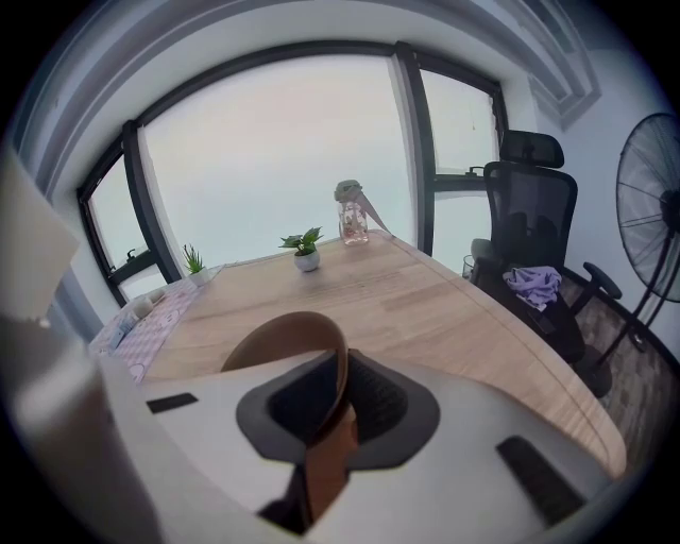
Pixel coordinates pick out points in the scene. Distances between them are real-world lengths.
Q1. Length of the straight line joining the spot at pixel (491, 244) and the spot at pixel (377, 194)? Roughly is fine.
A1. 63 centimeters

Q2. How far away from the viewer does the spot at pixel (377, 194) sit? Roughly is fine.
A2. 86 centimeters

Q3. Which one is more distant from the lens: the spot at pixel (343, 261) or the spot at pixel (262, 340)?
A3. the spot at pixel (343, 261)

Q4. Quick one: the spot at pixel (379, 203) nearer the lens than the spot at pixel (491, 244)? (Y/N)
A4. N

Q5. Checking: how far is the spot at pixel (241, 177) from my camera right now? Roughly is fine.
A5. 68 centimeters

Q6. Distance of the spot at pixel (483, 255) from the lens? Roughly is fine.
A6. 43 centimeters

